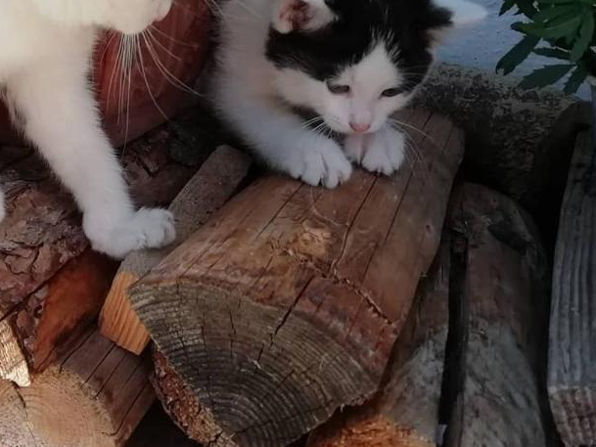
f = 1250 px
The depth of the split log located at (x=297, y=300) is 56.4 centimeters.
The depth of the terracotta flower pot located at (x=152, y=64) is 70.3 centimeters.
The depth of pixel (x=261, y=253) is 59.2 centimeters.
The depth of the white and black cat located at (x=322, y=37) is 70.9 centimeters.
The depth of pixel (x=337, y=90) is 71.8 centimeters.
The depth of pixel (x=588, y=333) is 61.2 centimeters.
